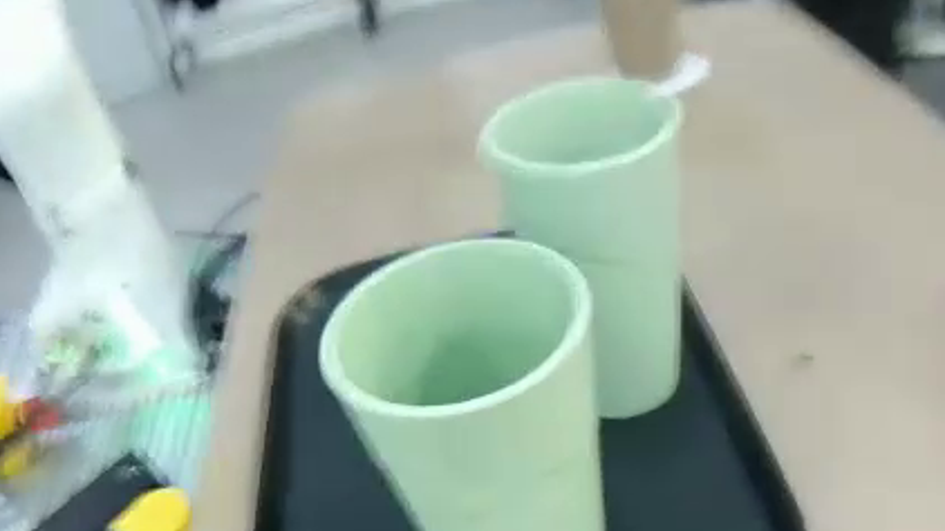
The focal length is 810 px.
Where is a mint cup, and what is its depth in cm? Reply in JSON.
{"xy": [455, 355], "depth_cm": 31.0}
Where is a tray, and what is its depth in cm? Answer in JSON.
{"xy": [704, 511], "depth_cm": 37.2}
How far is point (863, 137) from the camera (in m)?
0.598
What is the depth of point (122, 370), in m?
0.767
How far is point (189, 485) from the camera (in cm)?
66.2
